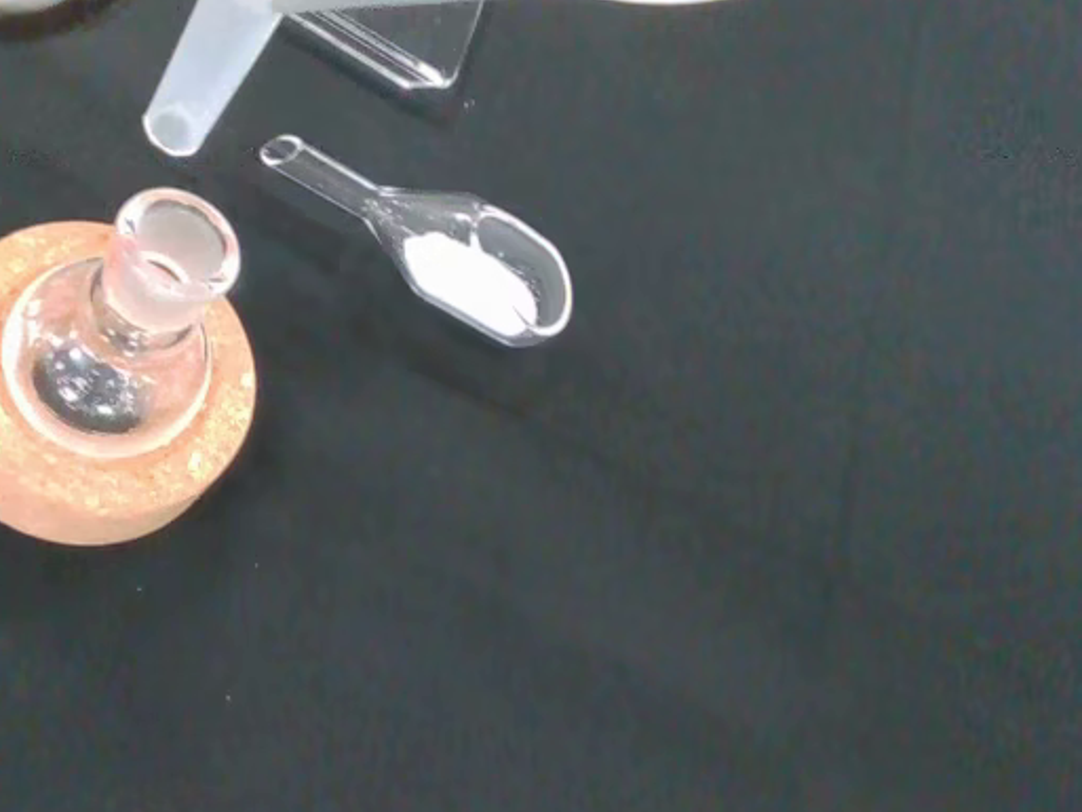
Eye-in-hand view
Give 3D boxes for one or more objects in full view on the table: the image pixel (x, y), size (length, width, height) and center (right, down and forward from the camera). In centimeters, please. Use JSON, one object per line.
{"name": "glass weighing funnel", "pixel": [465, 256], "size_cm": [10.6, 3.1, 2.3], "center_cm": [-3.7, -5.3, 40.2]}

